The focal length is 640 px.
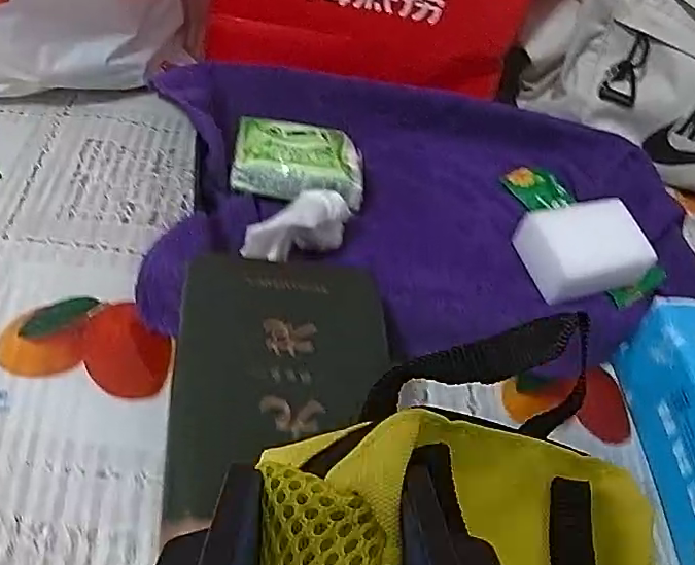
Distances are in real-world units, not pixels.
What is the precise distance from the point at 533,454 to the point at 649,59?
432 millimetres

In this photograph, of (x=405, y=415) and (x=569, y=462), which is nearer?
(x=405, y=415)

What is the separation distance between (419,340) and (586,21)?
327 millimetres

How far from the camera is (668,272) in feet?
1.310

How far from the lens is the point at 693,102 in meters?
0.463

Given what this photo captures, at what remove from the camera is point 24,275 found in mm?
285

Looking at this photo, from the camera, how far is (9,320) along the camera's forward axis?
0.266 m

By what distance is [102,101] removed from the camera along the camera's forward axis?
398mm

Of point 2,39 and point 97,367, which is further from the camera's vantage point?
point 2,39

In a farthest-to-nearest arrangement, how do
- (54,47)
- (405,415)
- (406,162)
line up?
(406,162)
(54,47)
(405,415)

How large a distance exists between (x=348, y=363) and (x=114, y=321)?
0.124 metres

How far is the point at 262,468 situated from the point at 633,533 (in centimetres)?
9.2

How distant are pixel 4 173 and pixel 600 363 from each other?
1.185 ft

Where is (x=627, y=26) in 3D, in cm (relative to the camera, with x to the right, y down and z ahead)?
(22.4, -20.8, 44.3)

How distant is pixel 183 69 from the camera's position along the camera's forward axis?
1.239 ft

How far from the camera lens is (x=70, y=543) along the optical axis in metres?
0.207

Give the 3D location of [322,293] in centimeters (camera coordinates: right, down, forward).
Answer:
(-0.9, 0.4, 24.2)

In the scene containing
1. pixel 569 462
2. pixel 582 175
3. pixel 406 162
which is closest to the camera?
pixel 569 462

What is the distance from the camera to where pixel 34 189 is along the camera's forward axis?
12.88 inches

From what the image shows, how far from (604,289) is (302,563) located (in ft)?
1.037

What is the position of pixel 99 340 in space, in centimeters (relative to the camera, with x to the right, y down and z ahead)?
(-11.3, 2.5, 27.2)

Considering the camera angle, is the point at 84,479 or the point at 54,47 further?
the point at 54,47

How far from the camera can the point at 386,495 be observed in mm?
104
